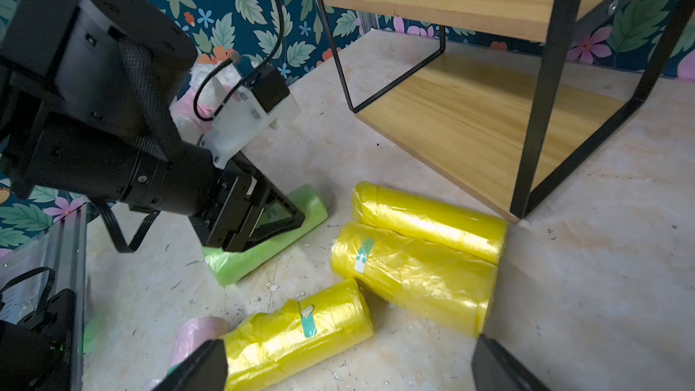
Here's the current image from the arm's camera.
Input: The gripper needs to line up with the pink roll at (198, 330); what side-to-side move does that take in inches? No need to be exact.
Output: 5 inches to the left
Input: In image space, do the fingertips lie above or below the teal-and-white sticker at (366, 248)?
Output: below
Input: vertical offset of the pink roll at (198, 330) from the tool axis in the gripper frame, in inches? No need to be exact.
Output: 5 inches down
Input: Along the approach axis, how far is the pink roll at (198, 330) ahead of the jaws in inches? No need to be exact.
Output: 4 inches
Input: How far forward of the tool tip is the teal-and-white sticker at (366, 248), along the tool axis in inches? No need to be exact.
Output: 6 inches
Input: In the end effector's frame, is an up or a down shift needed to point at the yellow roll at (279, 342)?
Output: down
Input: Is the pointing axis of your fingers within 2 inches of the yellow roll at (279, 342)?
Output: no
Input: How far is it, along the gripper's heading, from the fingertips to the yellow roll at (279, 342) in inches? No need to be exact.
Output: 3 inches
